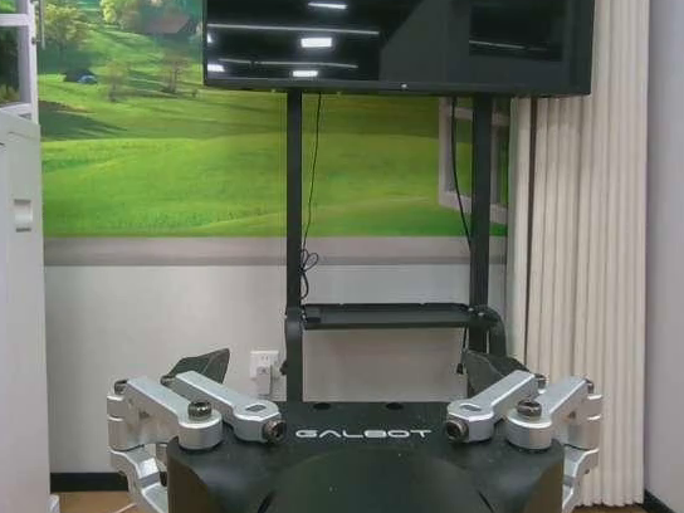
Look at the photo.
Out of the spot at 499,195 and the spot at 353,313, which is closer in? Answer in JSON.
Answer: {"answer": "spot at 353,313"}
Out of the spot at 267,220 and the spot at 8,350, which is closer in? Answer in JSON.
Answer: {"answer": "spot at 8,350"}
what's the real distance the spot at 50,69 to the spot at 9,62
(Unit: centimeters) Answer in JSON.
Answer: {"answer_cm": 12}
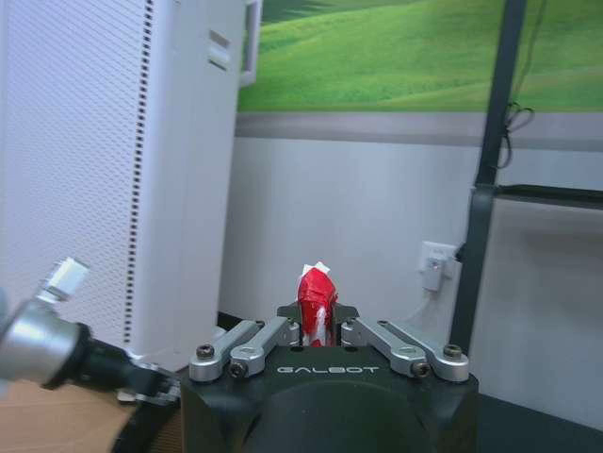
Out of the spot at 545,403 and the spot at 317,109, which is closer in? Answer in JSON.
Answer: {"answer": "spot at 545,403"}
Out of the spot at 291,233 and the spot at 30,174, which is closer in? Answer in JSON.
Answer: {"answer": "spot at 30,174"}
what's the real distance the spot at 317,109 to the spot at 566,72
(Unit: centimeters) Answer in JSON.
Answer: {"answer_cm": 62}
